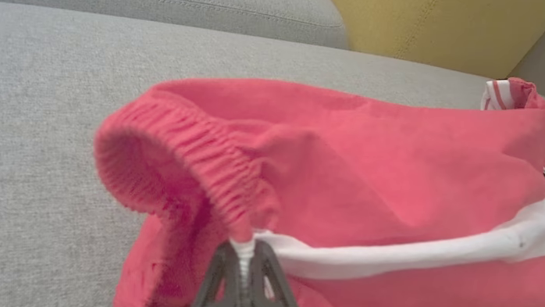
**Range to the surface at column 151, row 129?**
The surface at column 151, row 129 sits about 98 millimetres away.

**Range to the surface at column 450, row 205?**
The surface at column 450, row 205 sits about 148 millimetres away.

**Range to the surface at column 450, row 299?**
The surface at column 450, row 299 sits about 138 millimetres away.

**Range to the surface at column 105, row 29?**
The surface at column 105, row 29 sits about 291 millimetres away.

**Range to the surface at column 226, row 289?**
The surface at column 226, row 289 sits about 80 millimetres away.

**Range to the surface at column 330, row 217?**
The surface at column 330, row 217 sits about 120 millimetres away.

